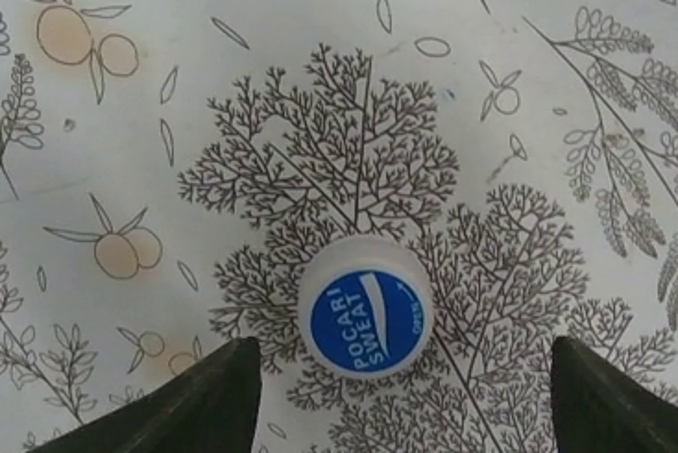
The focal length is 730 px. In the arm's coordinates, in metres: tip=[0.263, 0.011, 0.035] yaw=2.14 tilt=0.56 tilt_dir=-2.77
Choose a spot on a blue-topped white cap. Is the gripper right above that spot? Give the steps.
Blue-topped white cap: pixel (366, 307)
Where the gripper would land: (399, 334)
Offset right in the image ≈ -0.007 m
Offset up in the image ≈ 0.007 m
Image right, in the arm's axes = (cos(yaw), sin(yaw)) = (cos(2.14), sin(2.14)) = (-0.539, 0.842)
Image up, in the arm's axes = (-sin(yaw), cos(yaw)) = (-0.842, -0.539)
Move = offset right · image right + offset up · image up = -0.007 · (-0.539, 0.842) + 0.007 · (-0.842, -0.539) = (-0.002, -0.010) m
New position = tip + move = (0.263, 0.011) + (-0.002, -0.010) = (0.261, 0.001) m
Distance to move = √((-0.002)² + (-0.010)²) = 0.010 m
Lined up (within 0.02 m)? 0.010 < 0.02, so yes
